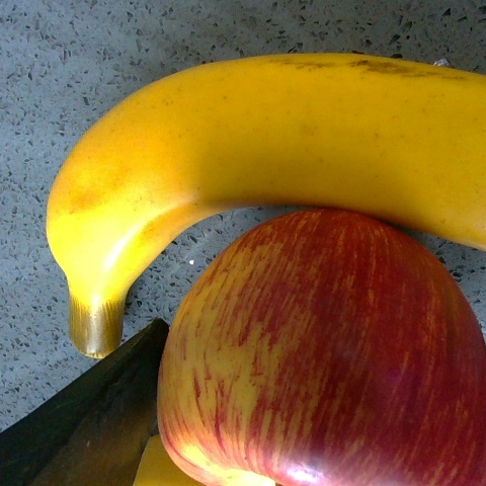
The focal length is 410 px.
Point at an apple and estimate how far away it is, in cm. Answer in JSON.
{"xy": [325, 358], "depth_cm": 6.4}
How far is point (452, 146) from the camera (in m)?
0.084
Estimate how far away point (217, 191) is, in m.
0.103
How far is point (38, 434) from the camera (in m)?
0.063
